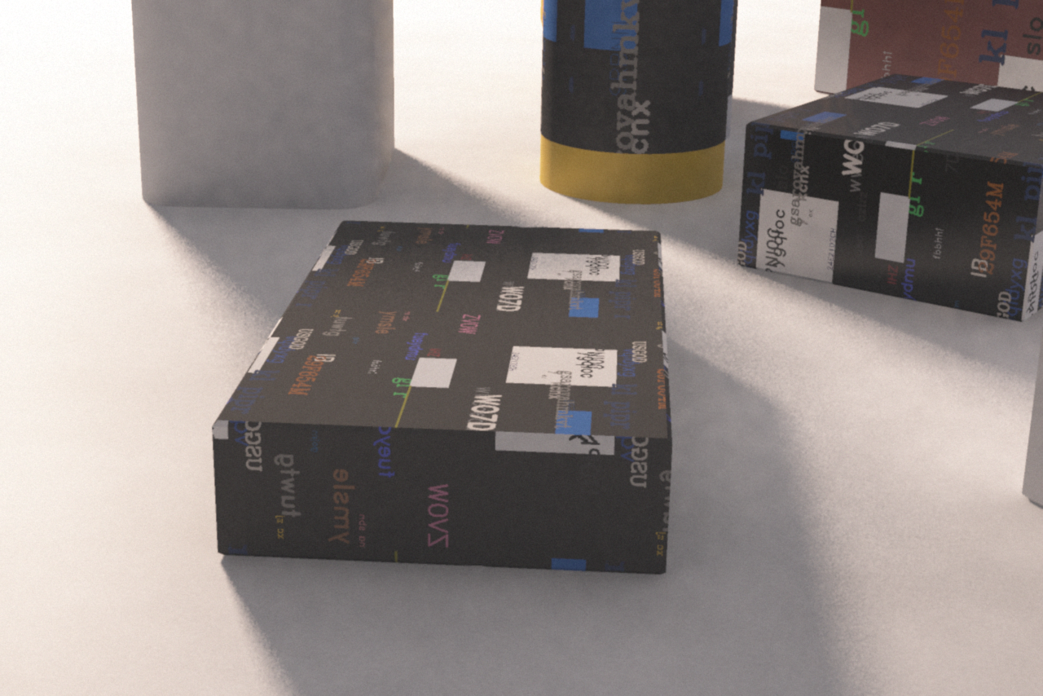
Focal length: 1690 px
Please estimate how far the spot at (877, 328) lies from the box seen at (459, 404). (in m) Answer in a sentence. The spot at (877, 328) and the box seen at (459, 404) are 0.149 m apart.
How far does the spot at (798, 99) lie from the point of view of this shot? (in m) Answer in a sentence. By my estimate, the spot at (798, 99) is 0.654 m from the camera.
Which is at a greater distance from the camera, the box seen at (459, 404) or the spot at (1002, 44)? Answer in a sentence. Checking the box seen at (459, 404) against the spot at (1002, 44), the farther from the camera turns out to be the spot at (1002, 44).
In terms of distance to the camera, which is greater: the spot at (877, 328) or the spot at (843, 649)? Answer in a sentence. As for the spot at (877, 328) and the spot at (843, 649), the farther away is the spot at (877, 328).
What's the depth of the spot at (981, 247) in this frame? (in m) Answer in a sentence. Seen from the camera, the spot at (981, 247) lies at a depth of 0.397 m.
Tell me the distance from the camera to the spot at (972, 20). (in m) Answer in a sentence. The spot at (972, 20) lies at roughly 0.615 m from the camera.
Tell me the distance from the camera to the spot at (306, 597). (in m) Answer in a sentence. The distance between the lens and the spot at (306, 597) is 0.261 m.
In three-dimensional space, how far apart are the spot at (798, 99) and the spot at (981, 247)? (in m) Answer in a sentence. Taking depth into account, the spot at (798, 99) and the spot at (981, 247) are 0.267 m apart.
